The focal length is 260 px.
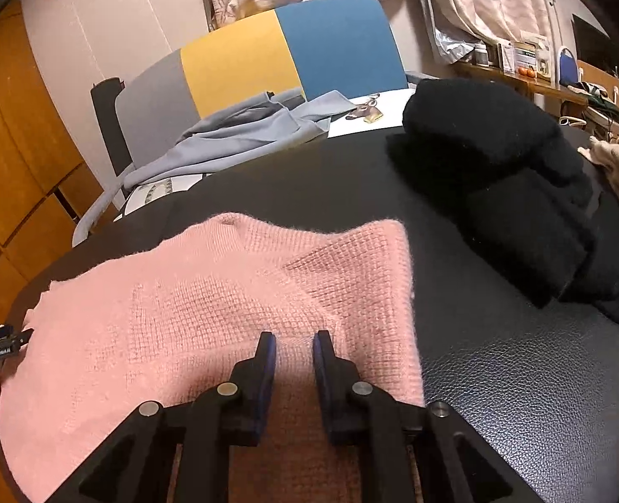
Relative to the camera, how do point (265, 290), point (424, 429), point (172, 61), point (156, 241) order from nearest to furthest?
point (424, 429), point (265, 290), point (156, 241), point (172, 61)

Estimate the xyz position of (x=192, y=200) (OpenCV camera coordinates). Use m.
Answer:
(-0.164, -0.075, 0.335)

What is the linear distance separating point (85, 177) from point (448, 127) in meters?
1.684

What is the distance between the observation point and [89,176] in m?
1.079

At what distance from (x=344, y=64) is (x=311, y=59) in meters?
0.111

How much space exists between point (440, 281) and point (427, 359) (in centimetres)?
5.2

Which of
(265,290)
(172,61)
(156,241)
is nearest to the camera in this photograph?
(265,290)

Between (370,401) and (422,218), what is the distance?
155 mm

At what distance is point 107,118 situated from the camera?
2.648 ft

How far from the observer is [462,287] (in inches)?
5.35

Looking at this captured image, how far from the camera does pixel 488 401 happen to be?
0.087 m

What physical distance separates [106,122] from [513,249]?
1411 mm

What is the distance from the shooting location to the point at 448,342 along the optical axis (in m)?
0.116

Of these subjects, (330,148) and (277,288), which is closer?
(277,288)

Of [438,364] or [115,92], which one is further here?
[115,92]

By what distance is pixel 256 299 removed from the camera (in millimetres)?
140

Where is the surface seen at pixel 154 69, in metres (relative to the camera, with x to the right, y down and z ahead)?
(-0.592, -0.736, 0.692)

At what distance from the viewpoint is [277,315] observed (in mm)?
132

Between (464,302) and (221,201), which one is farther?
(221,201)

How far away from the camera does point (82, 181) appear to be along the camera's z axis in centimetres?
100.6

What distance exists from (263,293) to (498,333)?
0.446 feet

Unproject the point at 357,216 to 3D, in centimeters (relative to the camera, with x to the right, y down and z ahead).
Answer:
(4.0, -2.8, 20.9)

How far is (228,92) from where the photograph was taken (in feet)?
2.477
